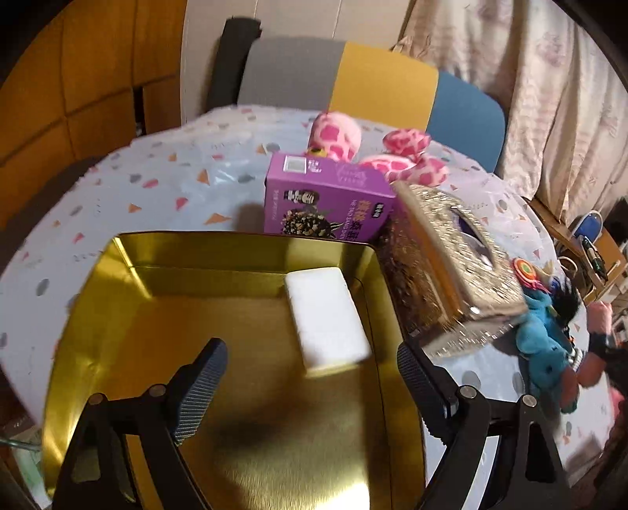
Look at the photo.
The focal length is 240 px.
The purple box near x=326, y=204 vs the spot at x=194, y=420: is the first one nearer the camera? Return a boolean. false
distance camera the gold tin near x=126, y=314 0.191 meters
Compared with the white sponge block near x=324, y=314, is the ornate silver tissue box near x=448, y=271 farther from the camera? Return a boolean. false
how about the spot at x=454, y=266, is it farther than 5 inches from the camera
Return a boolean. true
